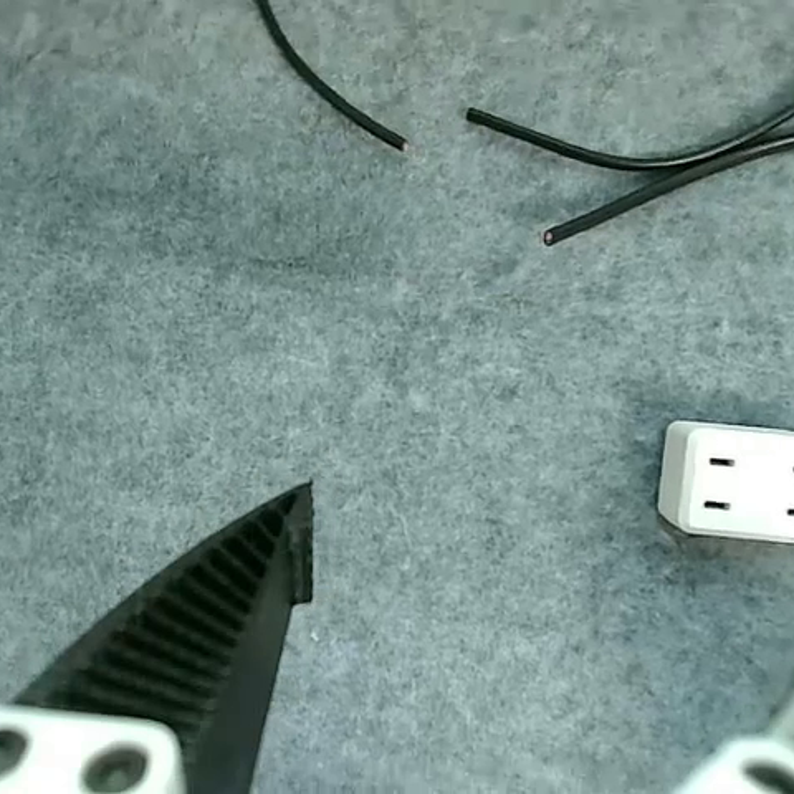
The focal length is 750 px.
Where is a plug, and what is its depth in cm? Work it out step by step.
Pixel: (748, 483)
Endpoints: (763, 540), (773, 428)
Span in pixels = √((773 − 763)² + (540 − 428)²) = 112 px
Physical span ≈ 3.0 cm
Distance = focal length × physical span / span in pixels = 750 × 3.0 / 112 = 20.1 cm
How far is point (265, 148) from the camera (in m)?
0.239
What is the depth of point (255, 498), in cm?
23.9
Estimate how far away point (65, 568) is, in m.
0.248
